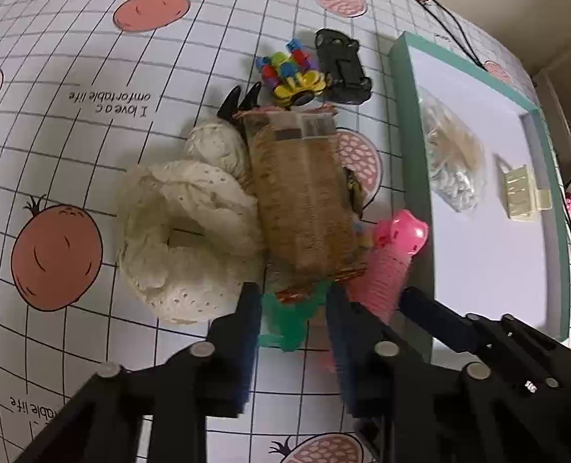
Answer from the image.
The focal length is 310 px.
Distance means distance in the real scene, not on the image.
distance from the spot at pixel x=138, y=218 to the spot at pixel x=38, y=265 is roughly 7.9 cm
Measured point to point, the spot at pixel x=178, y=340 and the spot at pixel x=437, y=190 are 21.1 cm apart.
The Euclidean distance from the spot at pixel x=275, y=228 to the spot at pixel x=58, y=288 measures 13.4 cm.
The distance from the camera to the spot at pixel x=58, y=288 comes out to 14.3 cm.
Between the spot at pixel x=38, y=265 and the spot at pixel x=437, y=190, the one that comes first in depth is the spot at pixel x=38, y=265.
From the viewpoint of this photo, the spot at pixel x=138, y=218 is 14.6 cm away.
